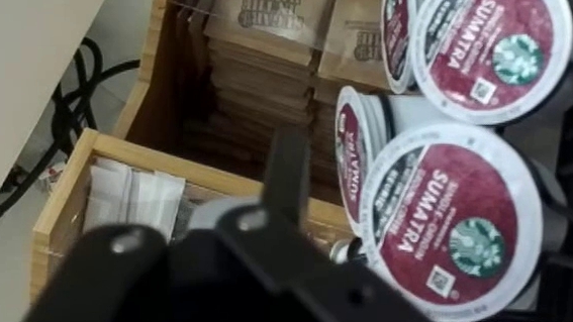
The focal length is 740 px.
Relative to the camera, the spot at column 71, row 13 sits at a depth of 46 centimetres.
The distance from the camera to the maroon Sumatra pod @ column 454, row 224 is 19 centimetres.
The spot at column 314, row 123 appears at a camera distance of 47 centimetres.
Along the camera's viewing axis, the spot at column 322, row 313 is 9 centimetres out.
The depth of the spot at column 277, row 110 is 47 centimetres.
